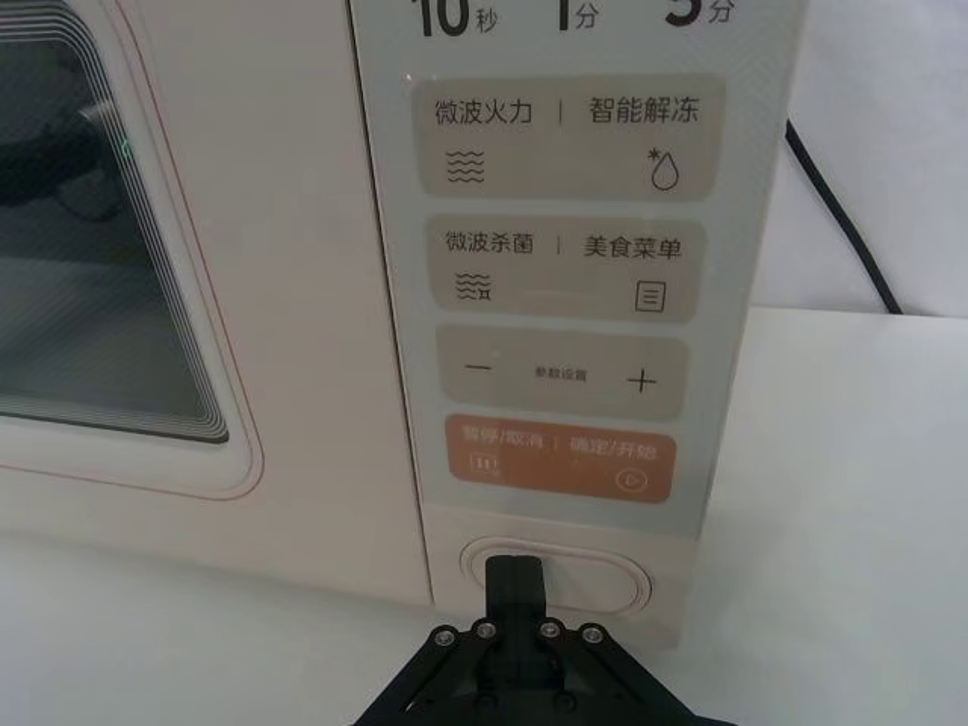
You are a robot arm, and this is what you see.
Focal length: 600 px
**Question:** Depth reading at the button @ (608, 580)? No need to be exact. Spell it out.
**Answer:** eighteen centimetres

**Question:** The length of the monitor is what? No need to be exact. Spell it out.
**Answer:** not in frame

